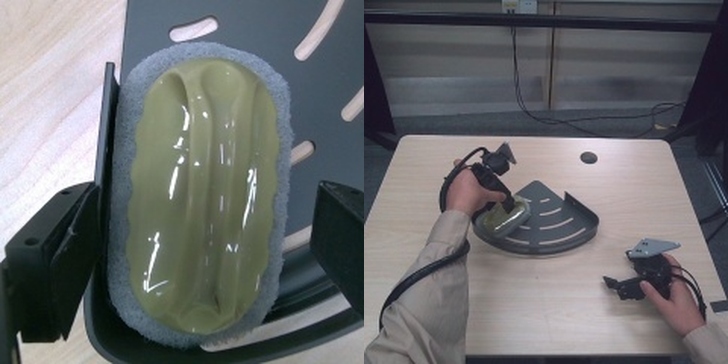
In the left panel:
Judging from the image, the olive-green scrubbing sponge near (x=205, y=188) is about 5 in long.
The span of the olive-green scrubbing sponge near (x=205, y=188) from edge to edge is 3 in.
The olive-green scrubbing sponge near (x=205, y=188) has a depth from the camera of 5 in.
